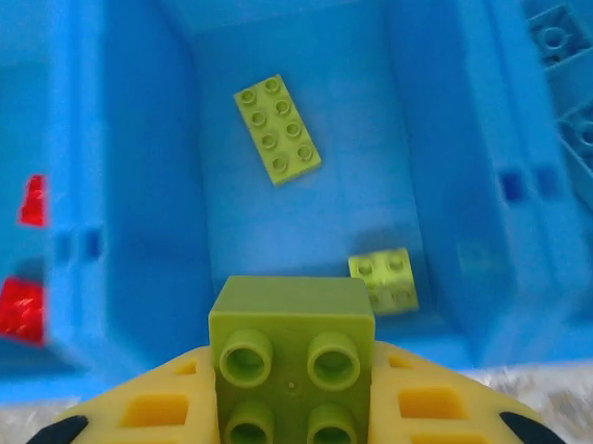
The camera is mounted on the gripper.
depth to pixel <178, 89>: 22.8 centimeters
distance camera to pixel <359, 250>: 23.7 centimeters
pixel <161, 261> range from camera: 18.0 centimeters
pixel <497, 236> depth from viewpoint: 13.2 centimeters
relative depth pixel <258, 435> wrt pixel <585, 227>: -14.6 centimeters
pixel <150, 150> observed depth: 18.2 centimeters
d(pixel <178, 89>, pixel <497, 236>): 18.1 centimeters
